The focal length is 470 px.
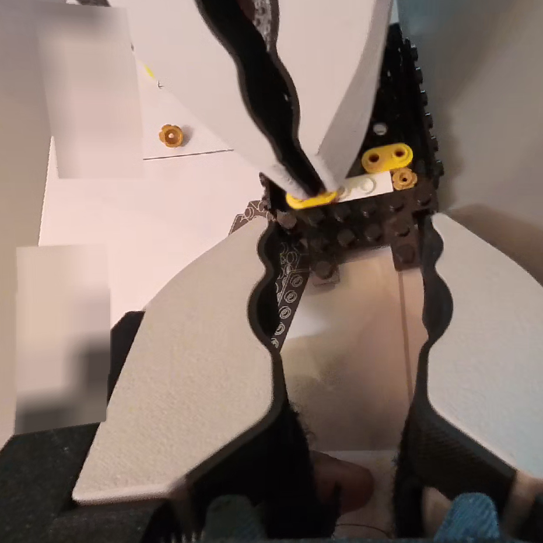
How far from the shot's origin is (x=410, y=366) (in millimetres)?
131

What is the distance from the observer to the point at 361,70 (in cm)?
10.2

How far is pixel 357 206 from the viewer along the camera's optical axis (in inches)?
5.48

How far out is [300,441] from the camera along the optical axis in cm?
13.6

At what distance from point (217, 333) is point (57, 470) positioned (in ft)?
0.10

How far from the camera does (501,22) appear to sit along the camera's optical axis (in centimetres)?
14.9

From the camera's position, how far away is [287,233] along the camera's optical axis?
0.15 m

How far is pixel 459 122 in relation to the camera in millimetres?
146

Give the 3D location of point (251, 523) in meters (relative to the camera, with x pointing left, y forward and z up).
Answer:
(0.002, 0.061, -0.031)

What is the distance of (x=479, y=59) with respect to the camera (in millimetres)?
148

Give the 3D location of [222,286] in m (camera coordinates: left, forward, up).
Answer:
(0.009, 0.102, -0.003)

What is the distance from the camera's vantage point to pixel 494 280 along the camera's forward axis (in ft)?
0.30

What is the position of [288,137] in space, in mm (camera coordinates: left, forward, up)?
(-6, 124, 36)
